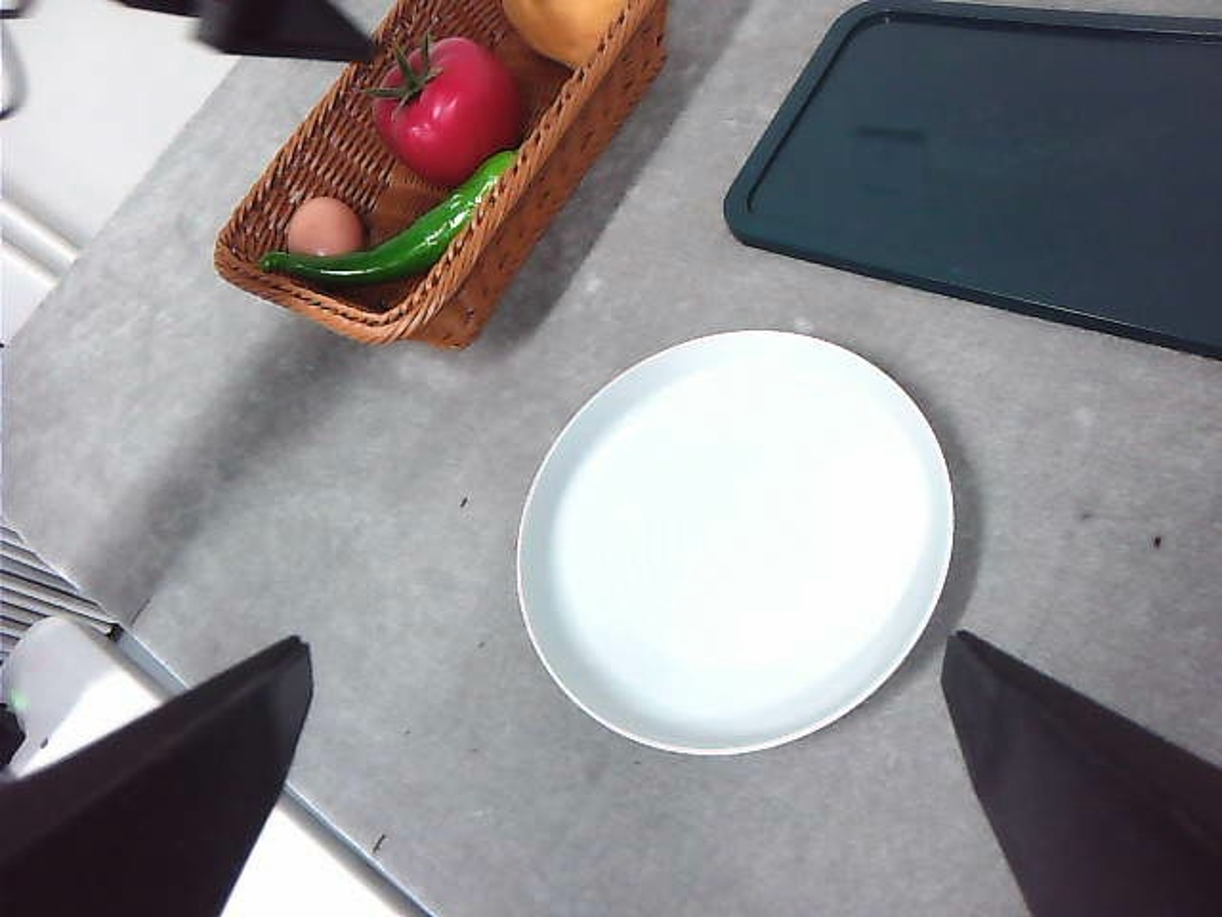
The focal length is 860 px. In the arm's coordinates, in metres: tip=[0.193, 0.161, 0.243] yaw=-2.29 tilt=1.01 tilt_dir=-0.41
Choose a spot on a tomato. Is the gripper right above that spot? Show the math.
Tomato: pixel (447, 104)
Where the gripper would land: (904, 862)
Offset right in the image ≈ -0.174 m
Offset up in the image ≈ 0.390 m
Image right, in the arm's axes = (cos(yaw), sin(yaw)) = (cos(-2.29), sin(-2.29)) = (-0.659, -0.752)
Image up, in the arm's axes = (-sin(yaw), cos(yaw)) = (0.752, -0.659)
Move = offset right · image right + offset up · image up = -0.174 · (-0.659, -0.752) + 0.390 · (0.752, -0.659) = (0.408, -0.126) m
Goal = tip + move = (0.193, 0.161) + (0.408, -0.126) = (0.601, 0.035) m
Distance to move = √(0.408² + (-0.126)²) = 0.427 m
Lined up (within 0.02 m)? 0.427 ≥ 0.02, so no
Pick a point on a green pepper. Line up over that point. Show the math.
Green pepper: pixel (422, 243)
Where the gripper would land: (904, 862)
Offset right in the image ≈ -0.204 m
Offset up in the image ≈ 0.322 m
Image right, in the arm's axes = (cos(yaw), sin(yaw)) = (cos(-2.29), sin(-2.29)) = (-0.659, -0.752)
Image up, in the arm's axes = (-sin(yaw), cos(yaw)) = (0.752, -0.659)
Move = offset right · image right + offset up · image up = -0.204 · (-0.659, -0.752) + 0.322 · (0.752, -0.659) = (0.377, -0.059) m
Goal = tip + move = (0.193, 0.161) + (0.377, -0.059) = (0.570, 0.102) m
Distance to move = √(0.377² + (-0.059)²) = 0.382 m
Lined up already (within 0.02 m)? 0.382 ≥ 0.02, so no
